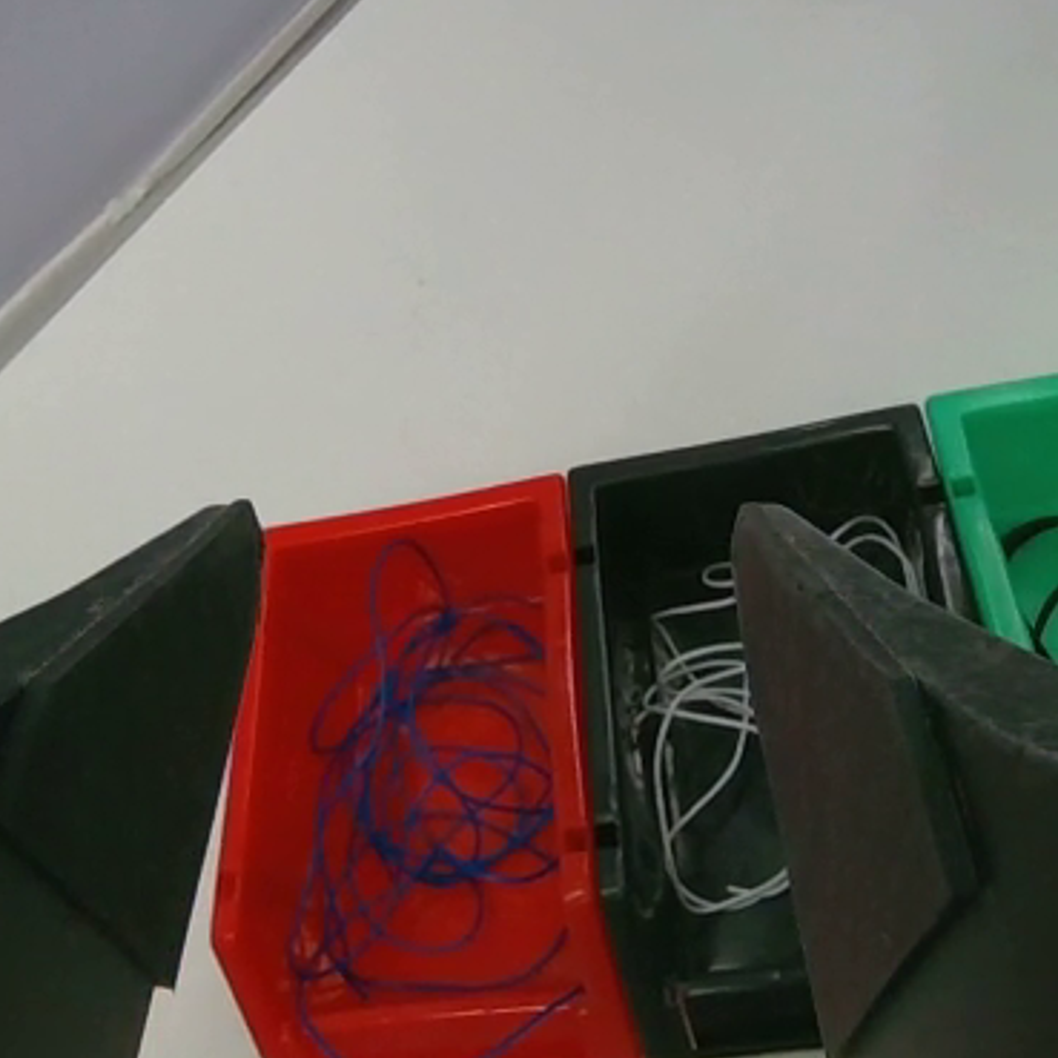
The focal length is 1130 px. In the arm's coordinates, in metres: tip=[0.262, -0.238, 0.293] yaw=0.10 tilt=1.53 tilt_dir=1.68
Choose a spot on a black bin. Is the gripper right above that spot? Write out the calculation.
Black bin: pixel (718, 987)
Spot straight below the gripper: (770, 932)
Gap right in the image: about -0.011 m
Gap up in the image: about -0.021 m
Image right, in the arm's axes = (cos(yaw), sin(yaw)) = (cos(0.10), sin(0.10)) = (0.995, 0.100)
Image up, in the arm's axes = (-sin(yaw), cos(yaw)) = (-0.100, 0.995)
Move = gap right * image right + gap up * image up = -0.011 * (0.995, 0.100) + (-0.021) * (-0.100, 0.995) = (-0.009, -0.022) m
New position = tip + move = (0.262, -0.238) + (-0.009, -0.022) = (0.253, -0.260) m
Distance to move = sqrt((-0.009)^2 + (-0.022)^2) = 0.024 m
Lined up (within 0.02 m)? 0.024 >= 0.02, so no
